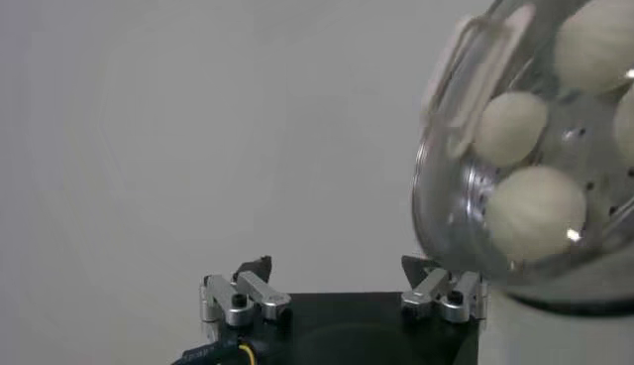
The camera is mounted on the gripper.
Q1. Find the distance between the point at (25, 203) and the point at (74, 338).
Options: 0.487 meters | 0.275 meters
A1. 0.275 meters

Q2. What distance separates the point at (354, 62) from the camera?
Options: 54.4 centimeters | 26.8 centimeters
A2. 54.4 centimeters

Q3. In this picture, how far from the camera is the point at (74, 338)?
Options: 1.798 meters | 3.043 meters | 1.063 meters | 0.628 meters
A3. 0.628 meters

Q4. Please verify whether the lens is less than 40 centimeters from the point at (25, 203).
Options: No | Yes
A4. No

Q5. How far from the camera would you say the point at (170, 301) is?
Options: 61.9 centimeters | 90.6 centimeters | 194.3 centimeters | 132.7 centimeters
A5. 61.9 centimeters

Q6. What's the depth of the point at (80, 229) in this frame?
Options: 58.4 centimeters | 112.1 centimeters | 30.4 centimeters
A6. 58.4 centimeters

